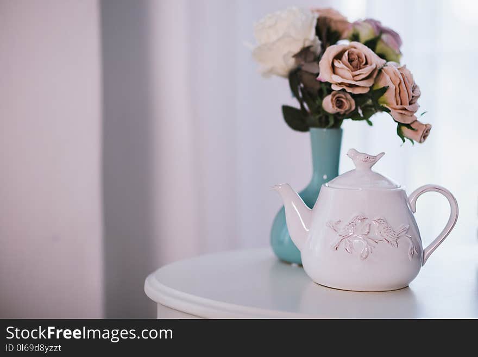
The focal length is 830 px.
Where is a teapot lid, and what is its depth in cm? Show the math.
Position in the image: (363, 174)
Endpoints: (325, 183), (400, 185)
Size in pixels = √((400 - 325)² + (185 - 183)²) = 75 px
Actual size ≈ 10.3 cm
Distance = focal length × actual size / size in pixels = 830 × 10.3 / 75 = 114.0 cm
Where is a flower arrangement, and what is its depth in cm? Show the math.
Position in the image: (339, 69)
Endpoints: (254, 27), (430, 125)
Size in pixels = √((430 - 254)² + (125 - 27)²) = 201 px
Actual size ≈ 30.4 cm
Distance = focal length × actual size / size in pixels = 830 × 30.4 / 201 = 125.5 cm
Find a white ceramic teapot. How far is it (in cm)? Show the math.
Position in the image: (360, 230)
Endpoints: (287, 224), (445, 237)
Size in pixels = √((445 - 287)² + (237 - 224)²) = 159 px
Actual size ≈ 21.4 cm
Distance = focal length × actual size / size in pixels = 830 × 21.4 / 159 = 111.7 cm
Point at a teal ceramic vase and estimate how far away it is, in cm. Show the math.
Position in the image: (309, 193)
Endpoints: (278, 257), (335, 129)
Size in pixels = √((335 - 278)² + (257 - 129)²) = 140 px
Actual size ≈ 22.1 cm
Distance = focal length × actual size / size in pixels = 830 × 22.1 / 140 = 131.0 cm
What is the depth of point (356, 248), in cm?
109.9
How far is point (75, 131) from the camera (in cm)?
170.3
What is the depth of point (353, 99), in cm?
121.0
